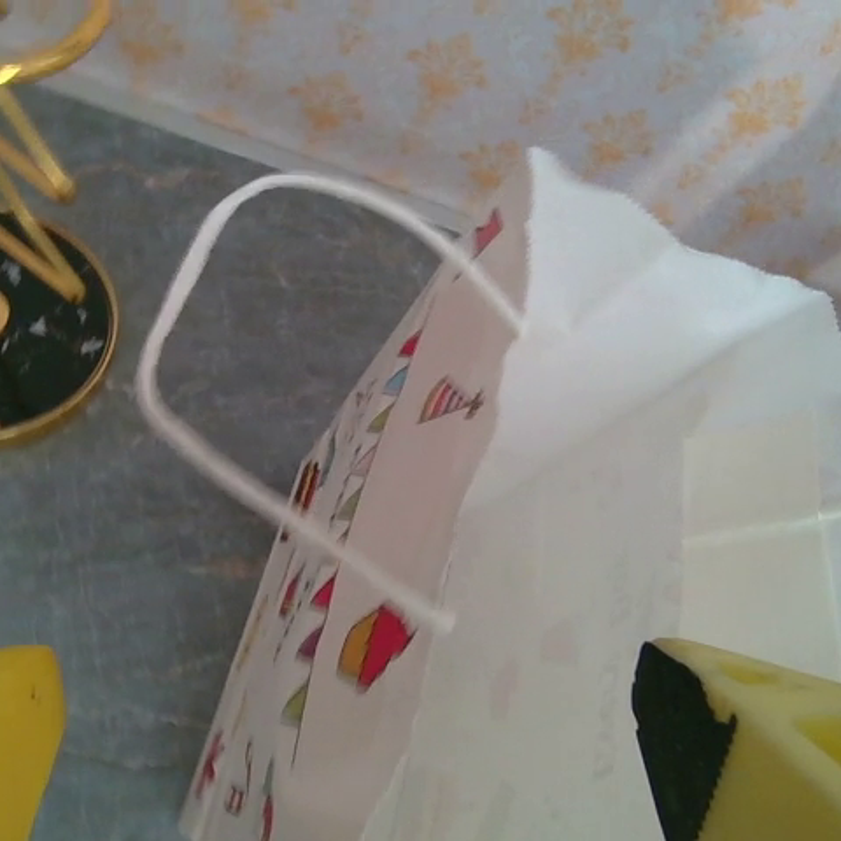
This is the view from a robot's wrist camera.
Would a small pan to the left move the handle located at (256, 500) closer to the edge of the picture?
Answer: no
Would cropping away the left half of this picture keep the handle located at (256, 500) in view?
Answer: no
